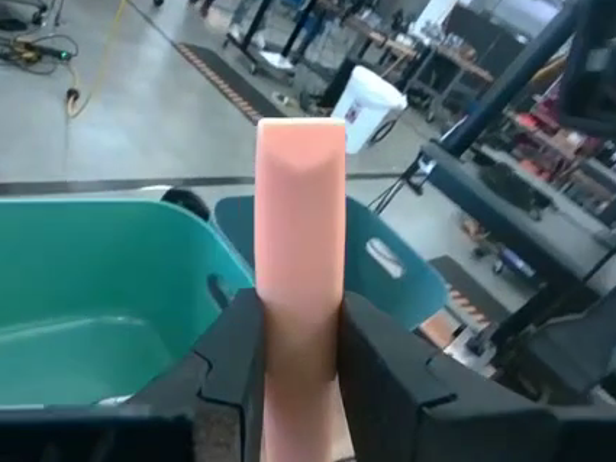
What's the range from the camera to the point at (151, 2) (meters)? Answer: 4.309
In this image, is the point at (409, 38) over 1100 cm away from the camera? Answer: no
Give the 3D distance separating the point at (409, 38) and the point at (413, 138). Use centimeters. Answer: 101.8
